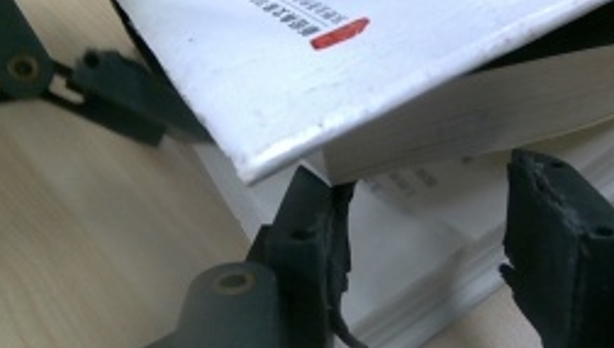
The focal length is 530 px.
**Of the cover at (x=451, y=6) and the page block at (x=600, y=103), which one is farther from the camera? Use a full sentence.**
Between the page block at (x=600, y=103) and the cover at (x=451, y=6), the object deeper in the scene is the page block.

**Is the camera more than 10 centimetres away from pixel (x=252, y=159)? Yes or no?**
no

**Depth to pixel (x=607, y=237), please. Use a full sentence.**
In this image, the depth of pixel (x=607, y=237) is roughly 6.3 centimetres.

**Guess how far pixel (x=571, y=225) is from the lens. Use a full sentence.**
The camera sees pixel (x=571, y=225) at a depth of 6.8 centimetres.

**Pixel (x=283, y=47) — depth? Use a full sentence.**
Seen from the camera, pixel (x=283, y=47) lies at a depth of 7.4 centimetres.

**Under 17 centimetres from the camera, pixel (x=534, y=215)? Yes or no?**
yes

